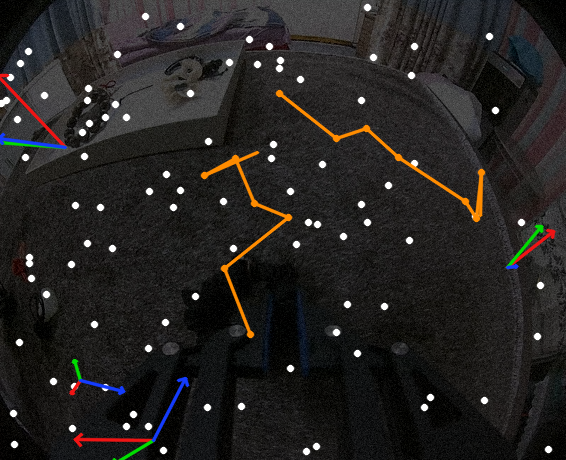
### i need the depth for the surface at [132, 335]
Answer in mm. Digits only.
110

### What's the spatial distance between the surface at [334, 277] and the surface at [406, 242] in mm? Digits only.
66

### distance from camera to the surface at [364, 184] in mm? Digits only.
168

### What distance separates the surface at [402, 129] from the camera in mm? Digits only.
209

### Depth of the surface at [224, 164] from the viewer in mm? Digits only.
170

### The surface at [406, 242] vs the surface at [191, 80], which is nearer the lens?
surface at [406, 242]

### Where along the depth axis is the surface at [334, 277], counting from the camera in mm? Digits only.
136

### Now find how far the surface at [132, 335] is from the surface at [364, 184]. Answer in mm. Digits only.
209

